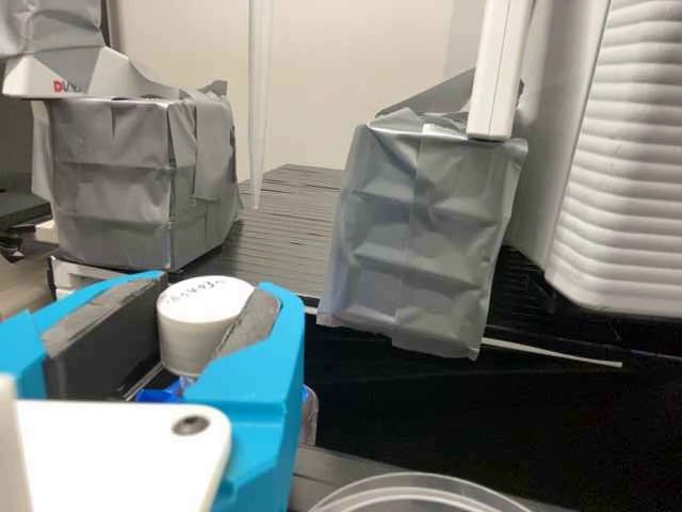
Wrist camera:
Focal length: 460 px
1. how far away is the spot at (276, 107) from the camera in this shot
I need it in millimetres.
around 817 millimetres
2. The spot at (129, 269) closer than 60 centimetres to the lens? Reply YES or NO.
YES
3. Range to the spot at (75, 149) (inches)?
around 12.1 inches
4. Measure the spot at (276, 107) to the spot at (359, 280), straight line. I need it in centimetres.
around 63.1 centimetres
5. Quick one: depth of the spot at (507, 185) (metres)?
around 0.226 metres
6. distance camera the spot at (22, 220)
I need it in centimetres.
around 36.2 centimetres
